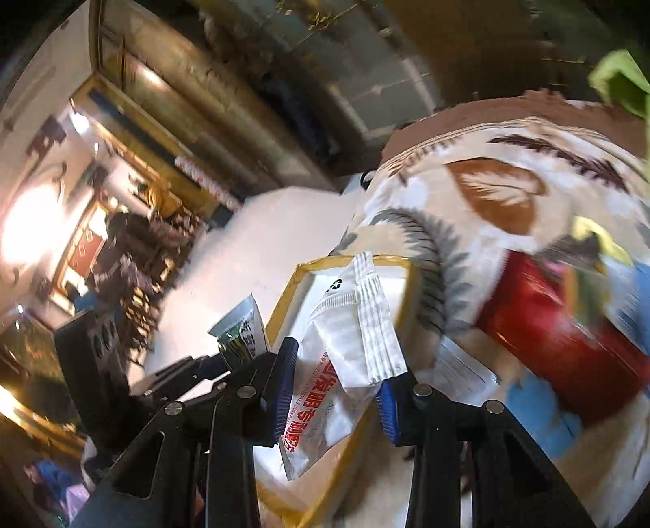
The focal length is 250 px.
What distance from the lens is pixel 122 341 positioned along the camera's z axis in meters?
2.224

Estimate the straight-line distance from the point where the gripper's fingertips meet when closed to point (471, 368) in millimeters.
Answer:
138

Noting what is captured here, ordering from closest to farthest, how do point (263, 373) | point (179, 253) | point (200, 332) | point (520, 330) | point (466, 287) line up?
point (263, 373) < point (520, 330) < point (466, 287) < point (200, 332) < point (179, 253)

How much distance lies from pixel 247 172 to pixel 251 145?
426 mm

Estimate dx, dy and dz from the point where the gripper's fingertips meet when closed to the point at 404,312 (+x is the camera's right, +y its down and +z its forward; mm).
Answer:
(62, -8, 82)

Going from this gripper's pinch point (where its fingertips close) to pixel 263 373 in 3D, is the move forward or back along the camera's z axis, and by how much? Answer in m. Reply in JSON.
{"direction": "back", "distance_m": 0.039}

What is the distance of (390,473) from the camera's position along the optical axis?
0.571ft

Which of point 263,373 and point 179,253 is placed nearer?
point 263,373

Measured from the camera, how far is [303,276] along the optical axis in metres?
0.360

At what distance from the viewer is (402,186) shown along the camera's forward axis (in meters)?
0.348

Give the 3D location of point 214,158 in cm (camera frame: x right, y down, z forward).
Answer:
(-111.6, -114.9, 198.6)

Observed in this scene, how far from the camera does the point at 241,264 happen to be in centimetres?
163.3

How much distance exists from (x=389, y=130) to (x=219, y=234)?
2.032 meters

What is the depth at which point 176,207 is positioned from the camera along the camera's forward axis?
2796mm

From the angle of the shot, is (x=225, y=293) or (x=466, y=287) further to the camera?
(x=225, y=293)

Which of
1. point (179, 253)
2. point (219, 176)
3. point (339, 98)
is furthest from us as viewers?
point (179, 253)

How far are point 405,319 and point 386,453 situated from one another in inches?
5.13

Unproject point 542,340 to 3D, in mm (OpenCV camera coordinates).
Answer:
(150, 44, 127)

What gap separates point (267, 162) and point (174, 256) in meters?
2.104

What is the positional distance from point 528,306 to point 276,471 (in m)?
0.311

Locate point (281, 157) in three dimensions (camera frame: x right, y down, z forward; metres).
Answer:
(-0.344, -0.832, 1.535)

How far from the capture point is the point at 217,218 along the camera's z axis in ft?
7.814

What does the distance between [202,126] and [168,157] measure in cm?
72.6

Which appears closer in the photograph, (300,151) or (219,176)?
(300,151)

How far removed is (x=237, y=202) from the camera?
7.703ft

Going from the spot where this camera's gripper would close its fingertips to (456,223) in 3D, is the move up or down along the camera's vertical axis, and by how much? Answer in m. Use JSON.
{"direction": "up", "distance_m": 0.101}

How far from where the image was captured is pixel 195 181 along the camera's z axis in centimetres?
214.0
